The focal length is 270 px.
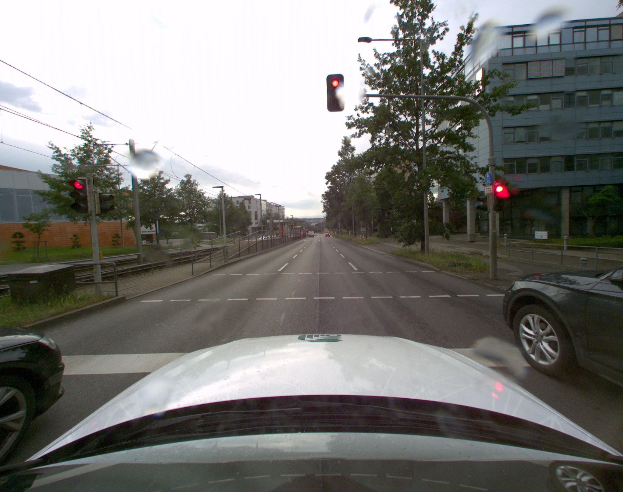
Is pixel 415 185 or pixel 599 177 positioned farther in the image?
pixel 599 177

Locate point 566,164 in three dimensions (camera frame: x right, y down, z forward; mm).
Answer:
(27673, -8783, 27996)

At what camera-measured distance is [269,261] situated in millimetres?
15464

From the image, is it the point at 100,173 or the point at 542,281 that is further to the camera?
the point at 100,173

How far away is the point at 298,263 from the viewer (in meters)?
14.0

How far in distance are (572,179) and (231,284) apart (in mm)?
37530

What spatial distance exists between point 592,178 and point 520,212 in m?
7.08

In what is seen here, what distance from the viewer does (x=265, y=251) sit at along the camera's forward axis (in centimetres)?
2400

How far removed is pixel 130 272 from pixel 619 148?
45.3 metres

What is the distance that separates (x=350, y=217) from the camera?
47.3 m

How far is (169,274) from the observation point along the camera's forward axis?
11.1m

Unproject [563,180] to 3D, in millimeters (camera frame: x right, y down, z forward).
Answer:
(27452, -7063, 28193)

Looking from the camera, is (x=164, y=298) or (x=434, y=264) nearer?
(x=164, y=298)

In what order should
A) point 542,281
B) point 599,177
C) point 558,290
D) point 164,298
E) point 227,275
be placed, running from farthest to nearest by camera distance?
point 599,177, point 227,275, point 164,298, point 542,281, point 558,290

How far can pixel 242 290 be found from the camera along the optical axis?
746 centimetres

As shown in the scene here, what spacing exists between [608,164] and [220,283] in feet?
136

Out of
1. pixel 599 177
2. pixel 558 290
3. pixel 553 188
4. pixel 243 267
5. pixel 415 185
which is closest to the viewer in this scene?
pixel 558 290

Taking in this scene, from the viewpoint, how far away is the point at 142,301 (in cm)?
663

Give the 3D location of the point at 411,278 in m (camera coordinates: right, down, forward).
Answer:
(3.36, 1.08, 8.90)

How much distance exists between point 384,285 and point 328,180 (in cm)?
4025

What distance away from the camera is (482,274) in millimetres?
9293

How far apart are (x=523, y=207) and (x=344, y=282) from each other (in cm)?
3558

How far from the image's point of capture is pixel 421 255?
13.9 meters
